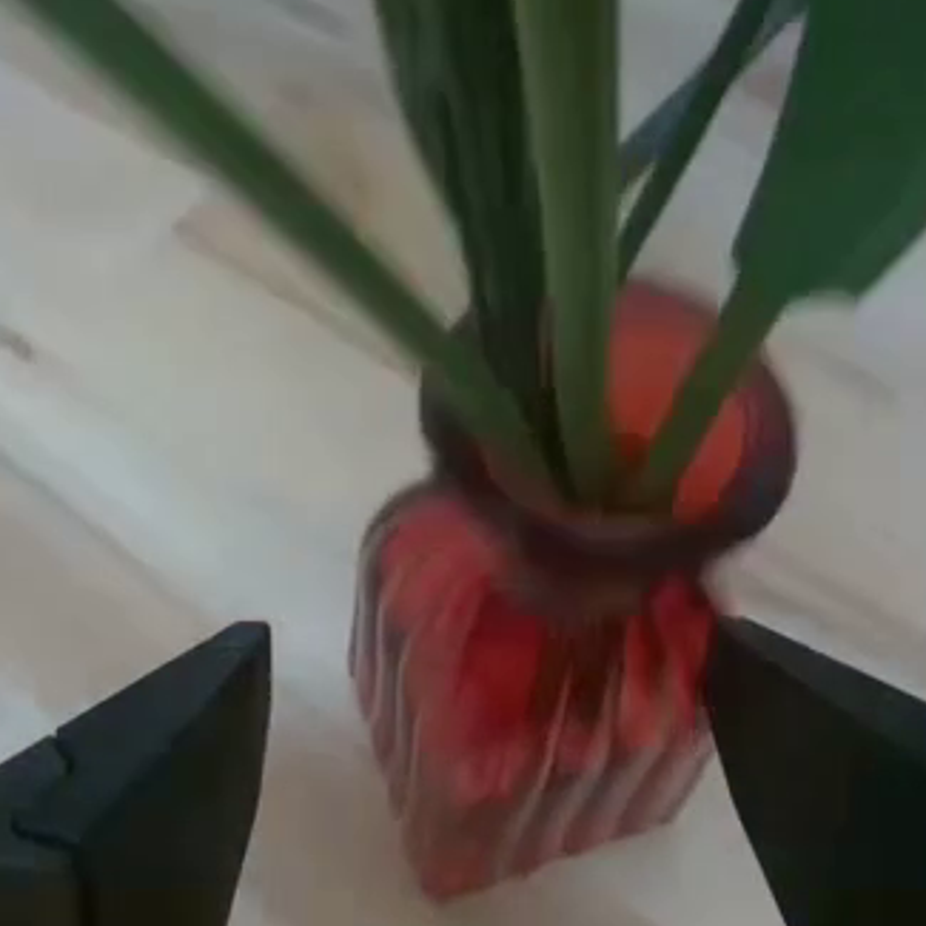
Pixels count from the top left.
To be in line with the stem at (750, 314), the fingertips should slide 19 mm right.
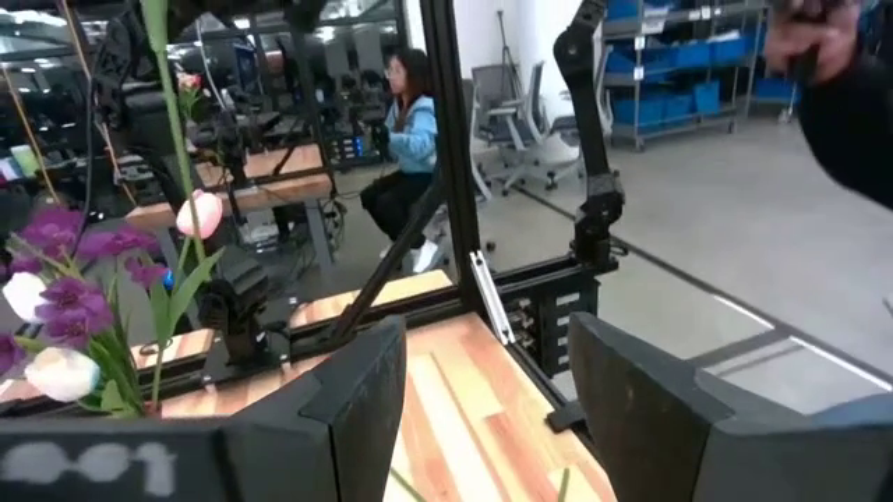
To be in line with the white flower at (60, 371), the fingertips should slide 303 mm left.
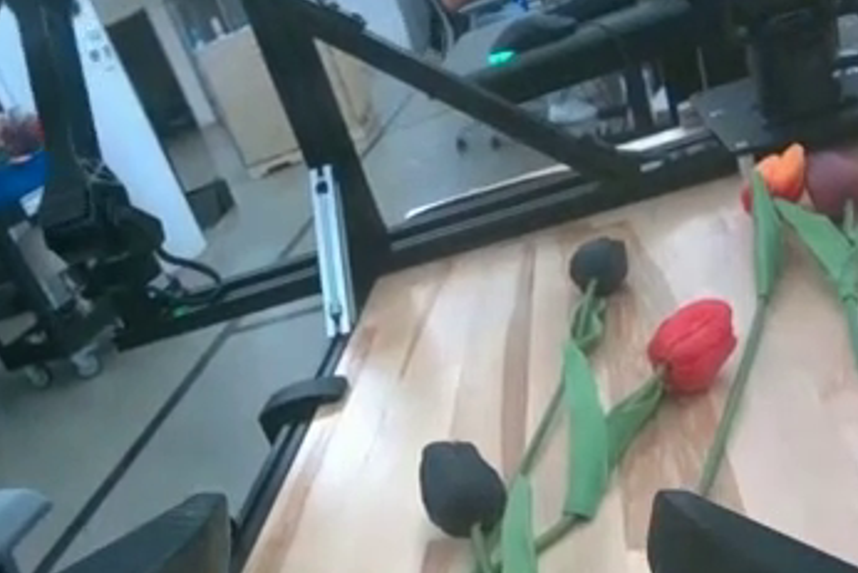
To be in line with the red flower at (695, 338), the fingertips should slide 145 mm right.
